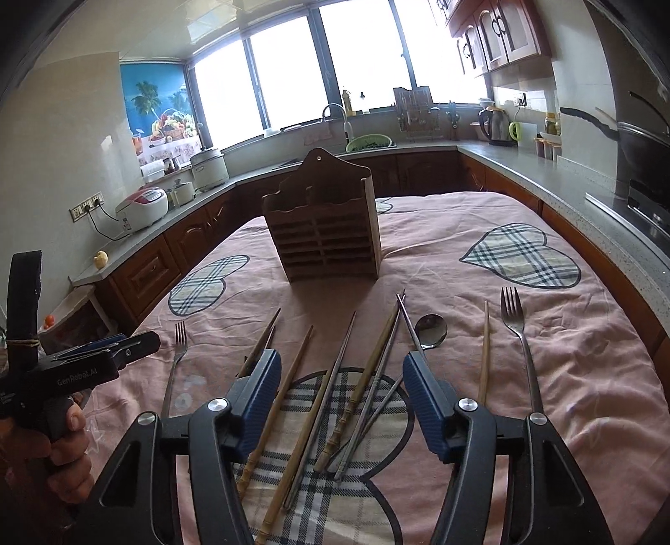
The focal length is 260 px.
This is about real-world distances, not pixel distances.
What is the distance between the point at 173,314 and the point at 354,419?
36.8cm

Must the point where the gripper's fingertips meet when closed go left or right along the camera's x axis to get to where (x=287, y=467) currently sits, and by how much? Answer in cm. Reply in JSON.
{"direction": "left", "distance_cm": 4.4}

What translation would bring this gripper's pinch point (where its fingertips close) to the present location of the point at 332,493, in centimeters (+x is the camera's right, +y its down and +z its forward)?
(-0.7, 11.6, 1.7)

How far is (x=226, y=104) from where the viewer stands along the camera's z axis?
6.008ft

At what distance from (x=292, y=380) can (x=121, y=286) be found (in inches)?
39.98

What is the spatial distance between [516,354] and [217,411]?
9.85 inches

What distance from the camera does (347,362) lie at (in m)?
0.251

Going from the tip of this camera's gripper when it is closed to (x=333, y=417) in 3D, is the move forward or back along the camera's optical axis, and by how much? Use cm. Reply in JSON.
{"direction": "forward", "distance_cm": 7.5}

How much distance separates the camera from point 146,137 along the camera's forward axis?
1.329 m

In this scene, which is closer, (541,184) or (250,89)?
(541,184)

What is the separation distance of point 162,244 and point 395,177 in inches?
51.77

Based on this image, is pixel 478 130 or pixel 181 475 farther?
pixel 478 130

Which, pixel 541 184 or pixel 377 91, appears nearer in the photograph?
pixel 541 184

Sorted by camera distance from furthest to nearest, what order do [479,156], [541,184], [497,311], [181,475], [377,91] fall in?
[377,91] → [479,156] → [541,184] → [497,311] → [181,475]

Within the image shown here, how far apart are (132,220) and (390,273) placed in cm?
143.4

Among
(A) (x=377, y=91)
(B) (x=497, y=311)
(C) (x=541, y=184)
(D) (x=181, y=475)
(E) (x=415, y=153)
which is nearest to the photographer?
(D) (x=181, y=475)

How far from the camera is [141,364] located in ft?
0.980

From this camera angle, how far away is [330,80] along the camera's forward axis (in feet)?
5.338

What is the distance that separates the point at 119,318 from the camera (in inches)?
32.54

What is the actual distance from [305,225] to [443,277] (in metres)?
0.200

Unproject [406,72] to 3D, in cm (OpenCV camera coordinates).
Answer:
(53.9, -173.6, 149.6)

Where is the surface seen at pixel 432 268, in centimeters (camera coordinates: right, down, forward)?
(13.2, -2.7, 35.3)

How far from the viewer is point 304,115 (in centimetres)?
187.1

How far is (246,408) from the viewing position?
0.238ft

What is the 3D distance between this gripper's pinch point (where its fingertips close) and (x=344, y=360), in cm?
13.1

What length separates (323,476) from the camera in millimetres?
159

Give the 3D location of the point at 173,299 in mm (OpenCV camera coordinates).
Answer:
(-333, 24, 439)
